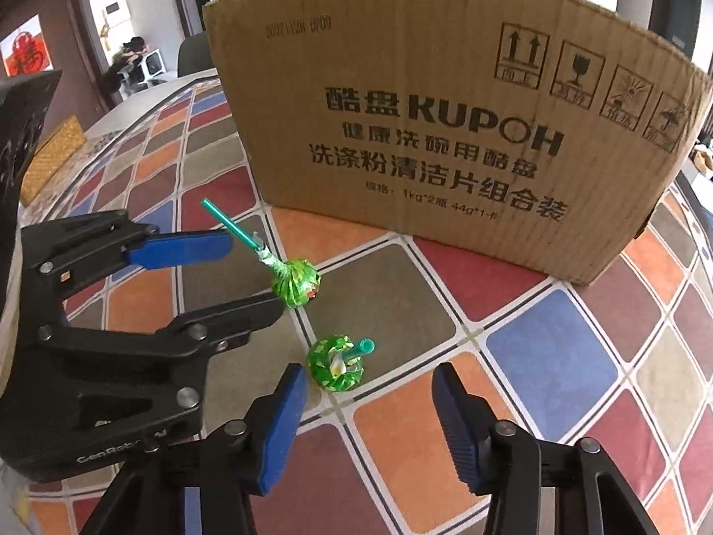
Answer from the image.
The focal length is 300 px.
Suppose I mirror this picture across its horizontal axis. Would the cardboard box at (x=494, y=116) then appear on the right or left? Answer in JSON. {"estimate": "right"}
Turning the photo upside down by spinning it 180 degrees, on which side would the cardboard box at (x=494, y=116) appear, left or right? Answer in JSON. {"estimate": "left"}
